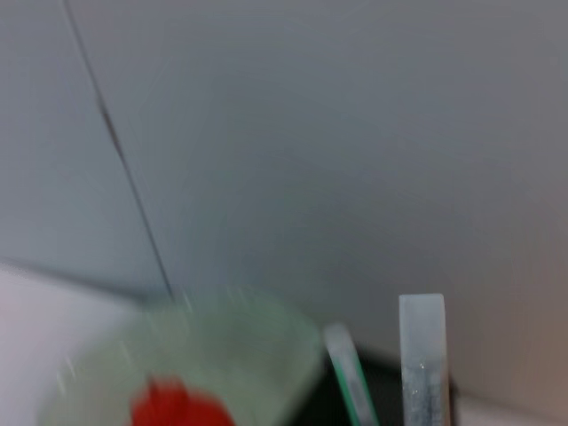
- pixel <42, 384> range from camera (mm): 517
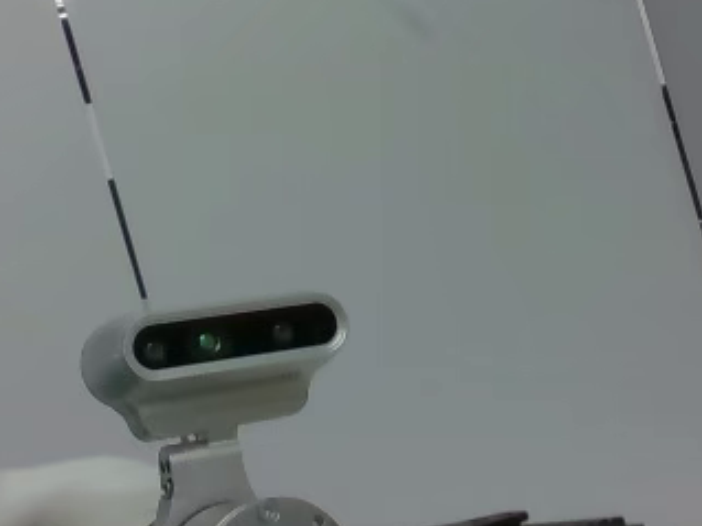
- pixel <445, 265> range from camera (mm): 929
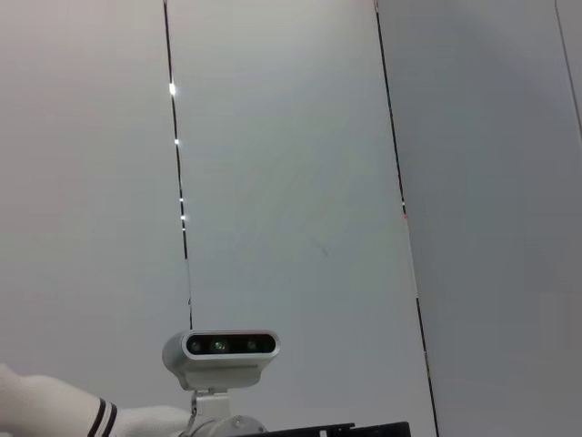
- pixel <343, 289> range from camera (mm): 948
